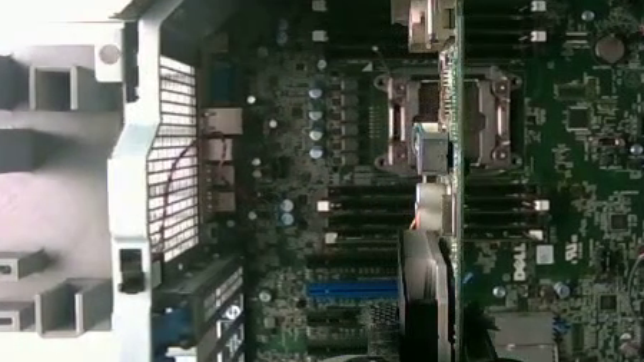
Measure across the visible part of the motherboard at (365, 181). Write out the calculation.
Actual span ≈ 30.1 cm
Opposite edges: (209, 176), (641, 190)
Span in the image = sqrt((641 - 209)^2 + (190 - 176)^2) = 432 px
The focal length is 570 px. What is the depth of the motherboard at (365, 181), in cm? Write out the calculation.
Distance from the camera = focal length * actual span / span in the image = 570 * 30.1 / 432 = 39.7 cm
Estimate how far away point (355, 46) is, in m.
0.391
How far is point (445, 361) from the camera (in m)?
0.125
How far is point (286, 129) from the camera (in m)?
0.393
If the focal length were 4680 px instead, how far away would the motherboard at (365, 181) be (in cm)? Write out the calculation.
Distance from the camera = focal length * actual span / span in the image = 4680 * 30.1 / 432 = 326.1 cm
